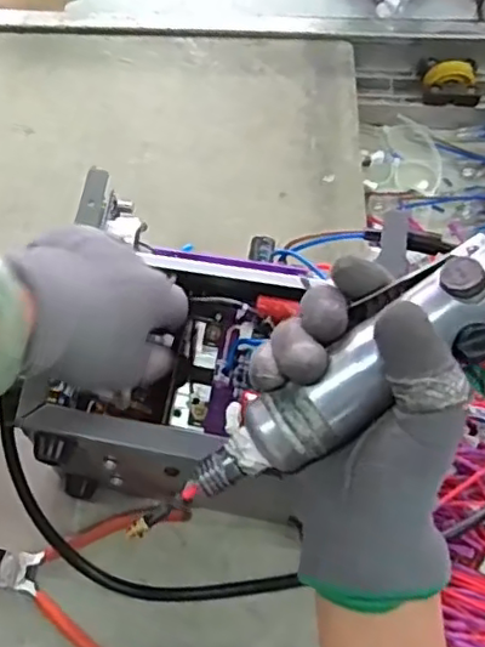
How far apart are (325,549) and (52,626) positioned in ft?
0.767

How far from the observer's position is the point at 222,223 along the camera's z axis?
604 millimetres

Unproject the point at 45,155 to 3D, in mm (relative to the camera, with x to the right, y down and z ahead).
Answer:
(-186, -159, 615)

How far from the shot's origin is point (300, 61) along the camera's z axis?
0.671m

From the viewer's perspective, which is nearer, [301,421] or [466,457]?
[301,421]

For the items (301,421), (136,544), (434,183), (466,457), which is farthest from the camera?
(434,183)

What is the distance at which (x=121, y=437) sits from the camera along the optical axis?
1.304 feet

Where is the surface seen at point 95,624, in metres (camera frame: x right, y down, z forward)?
(-0.101, 0.201, 0.471)

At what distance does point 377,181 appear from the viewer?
71.2 centimetres

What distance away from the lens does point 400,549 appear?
323 millimetres

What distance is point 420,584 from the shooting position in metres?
0.325

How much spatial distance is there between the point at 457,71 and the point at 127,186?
1.171 ft

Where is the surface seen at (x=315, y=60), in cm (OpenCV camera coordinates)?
(7.2, -26.4, 67.4)

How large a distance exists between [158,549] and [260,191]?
1.029ft

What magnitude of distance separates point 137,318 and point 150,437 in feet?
0.288

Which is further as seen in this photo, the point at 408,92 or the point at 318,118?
the point at 408,92

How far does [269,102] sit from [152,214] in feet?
0.545

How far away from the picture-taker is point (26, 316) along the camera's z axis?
290mm

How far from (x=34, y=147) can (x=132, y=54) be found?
143mm

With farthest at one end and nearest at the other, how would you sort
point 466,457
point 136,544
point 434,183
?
point 434,183
point 466,457
point 136,544

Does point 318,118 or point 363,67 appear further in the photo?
point 363,67

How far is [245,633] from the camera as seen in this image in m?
0.482

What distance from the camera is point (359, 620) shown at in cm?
33.9
